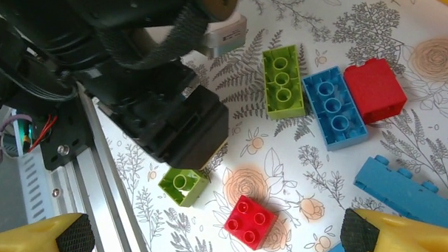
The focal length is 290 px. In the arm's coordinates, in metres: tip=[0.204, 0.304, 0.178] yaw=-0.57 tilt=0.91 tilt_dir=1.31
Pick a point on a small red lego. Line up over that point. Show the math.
Small red lego: at (250, 220)
Where the gripper would land: (288, 233)
Offset right in the image: about -0.027 m
Offset up in the image: about 0.010 m
Image right, in the arm's axes = (cos(yaw), sin(yaw)) = (cos(-0.57), sin(-0.57)) = (0.842, -0.540)
Image up, in the arm's axes = (-sin(yaw), cos(yaw)) = (0.540, 0.842)
Move = offset right * image right + offset up * image up = -0.027 * (0.842, -0.540) + 0.010 * (0.540, 0.842) = (-0.017, 0.023) m
New position = tip + move = (0.204, 0.304) + (-0.017, 0.023) = (0.187, 0.327) m
Distance to move = sqrt((-0.017)^2 + 0.023^2) = 0.029 m
Lined up to begin with (within 0.02 m)? 0.029 >= 0.02, so no
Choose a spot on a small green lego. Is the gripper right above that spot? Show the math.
Small green lego: at (184, 185)
Where the gripper would land: (288, 233)
Offset right in the image: about -0.083 m
Offset up in the image: about 0.041 m
Image right, in the arm's axes = (cos(yaw), sin(yaw)) = (cos(-0.57), sin(-0.57)) = (0.842, -0.540)
Image up, in the arm's axes = (-sin(yaw), cos(yaw)) = (0.540, 0.842)
Move = offset right * image right + offset up * image up = -0.083 * (0.842, -0.540) + 0.041 * (0.540, 0.842) = (-0.048, 0.079) m
New position = tip + move = (0.204, 0.304) + (-0.048, 0.079) = (0.156, 0.383) m
Distance to move = sqrt((-0.048)^2 + 0.079^2) = 0.092 m
Lined up (within 0.02 m)? 0.092 >= 0.02, so no
